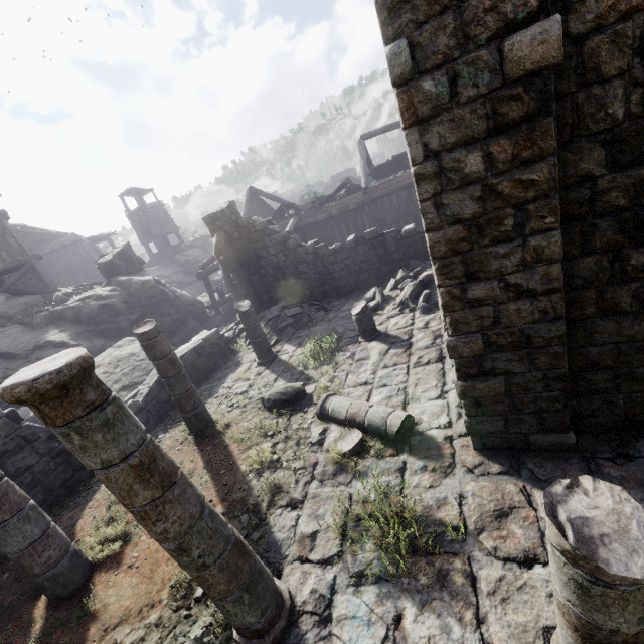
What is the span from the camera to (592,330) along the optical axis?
405 cm

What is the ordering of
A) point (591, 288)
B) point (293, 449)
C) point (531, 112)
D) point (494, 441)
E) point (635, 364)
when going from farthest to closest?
point (293, 449) → point (494, 441) → point (635, 364) → point (591, 288) → point (531, 112)

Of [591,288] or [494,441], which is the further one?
[494,441]

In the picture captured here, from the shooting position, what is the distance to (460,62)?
2.90 meters

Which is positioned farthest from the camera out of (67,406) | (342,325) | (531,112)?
(342,325)

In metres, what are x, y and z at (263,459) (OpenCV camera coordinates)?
(-1.20, 2.80, 6.55)

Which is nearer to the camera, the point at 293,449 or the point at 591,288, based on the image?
the point at 591,288

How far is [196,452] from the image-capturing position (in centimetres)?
762

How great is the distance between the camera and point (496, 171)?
10.6ft

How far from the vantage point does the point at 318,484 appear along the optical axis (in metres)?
5.65

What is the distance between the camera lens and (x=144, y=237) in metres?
42.1

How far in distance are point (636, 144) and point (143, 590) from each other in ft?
27.0

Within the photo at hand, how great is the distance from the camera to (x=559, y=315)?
3.74 metres

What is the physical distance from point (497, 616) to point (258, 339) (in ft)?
29.7

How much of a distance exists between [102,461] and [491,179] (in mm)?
4421

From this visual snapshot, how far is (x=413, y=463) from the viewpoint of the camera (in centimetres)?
534

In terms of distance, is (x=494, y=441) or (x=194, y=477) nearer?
(x=494, y=441)

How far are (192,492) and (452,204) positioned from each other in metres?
4.03

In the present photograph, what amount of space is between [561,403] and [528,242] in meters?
2.31

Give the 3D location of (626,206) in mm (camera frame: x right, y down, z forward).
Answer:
(3163, -1197, 3346)

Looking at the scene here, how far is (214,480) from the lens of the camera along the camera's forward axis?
649cm

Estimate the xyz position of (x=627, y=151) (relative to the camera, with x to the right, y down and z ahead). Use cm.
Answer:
(299, -167, 315)

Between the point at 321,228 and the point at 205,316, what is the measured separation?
9539 millimetres
